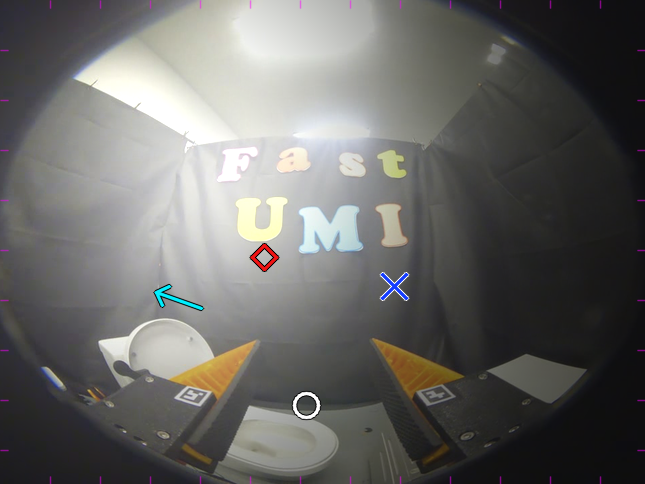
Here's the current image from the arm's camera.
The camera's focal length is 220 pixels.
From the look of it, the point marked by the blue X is 41.8 inches from the camera.
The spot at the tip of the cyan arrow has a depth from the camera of 38.7 inches.
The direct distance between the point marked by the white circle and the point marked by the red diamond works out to 40.1 inches.
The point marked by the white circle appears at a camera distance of 35.7 inches.
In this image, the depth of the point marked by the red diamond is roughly 45.1 inches.
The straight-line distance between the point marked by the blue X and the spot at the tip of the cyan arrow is 53.0 inches.
